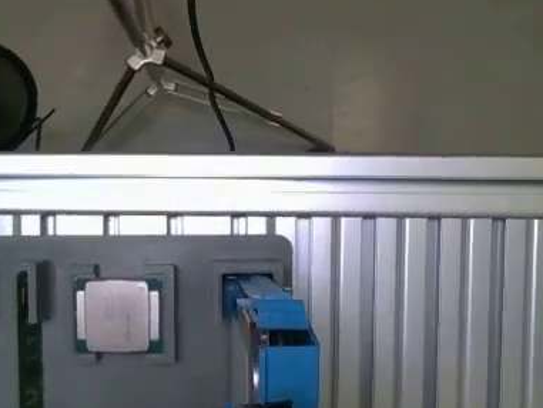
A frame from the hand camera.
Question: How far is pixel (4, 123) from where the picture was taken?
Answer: 105.9 centimetres

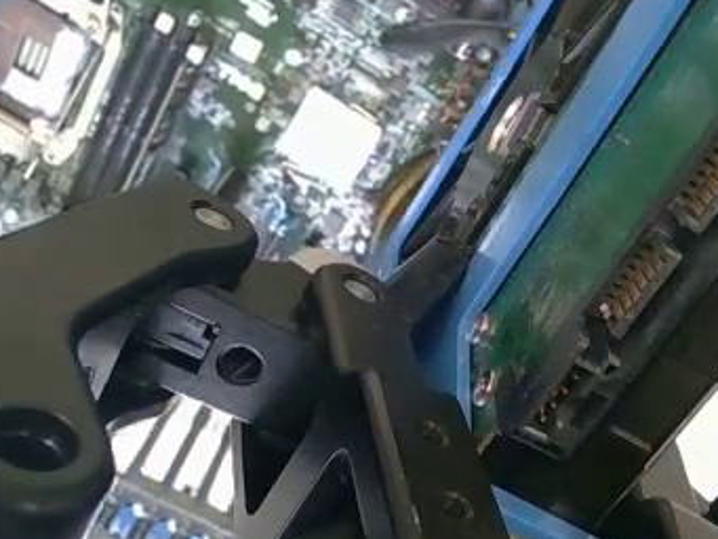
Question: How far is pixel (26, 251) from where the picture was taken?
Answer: 9.2 centimetres

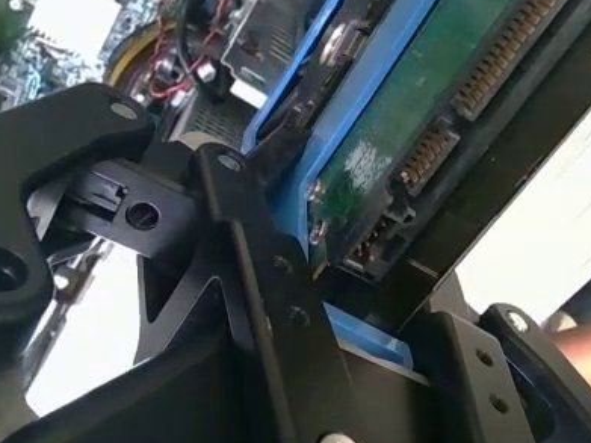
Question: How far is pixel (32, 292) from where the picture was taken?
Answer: 6.8 centimetres

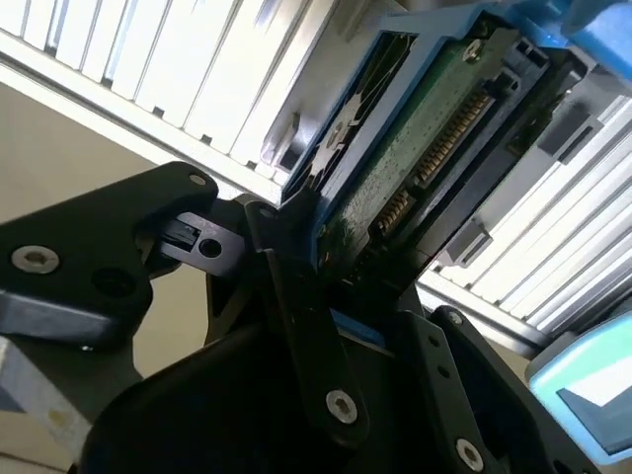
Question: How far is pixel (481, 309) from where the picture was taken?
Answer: 40.1 centimetres

